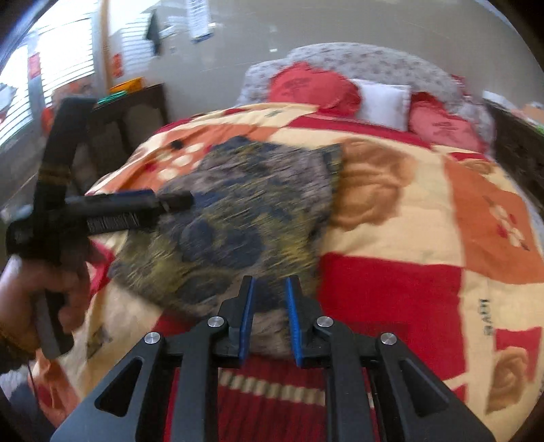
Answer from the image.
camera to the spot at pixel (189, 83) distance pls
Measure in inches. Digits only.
50
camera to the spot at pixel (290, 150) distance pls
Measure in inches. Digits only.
11
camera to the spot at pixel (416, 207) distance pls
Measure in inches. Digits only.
9
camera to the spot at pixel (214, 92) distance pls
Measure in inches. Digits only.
50
